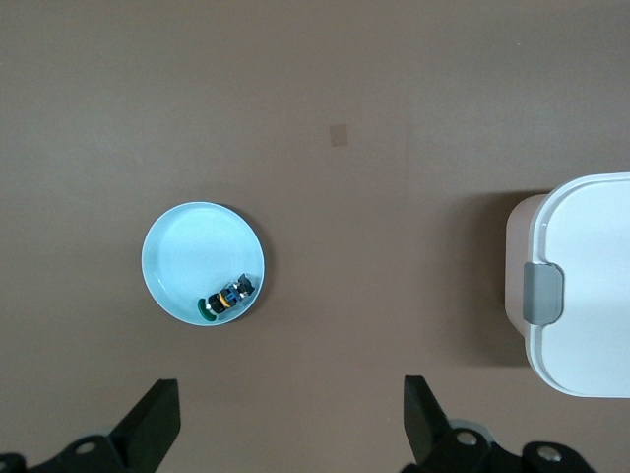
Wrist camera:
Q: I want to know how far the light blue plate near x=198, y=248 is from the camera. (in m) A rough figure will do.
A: 0.57 meters
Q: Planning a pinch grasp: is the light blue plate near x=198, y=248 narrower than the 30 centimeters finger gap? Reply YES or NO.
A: YES
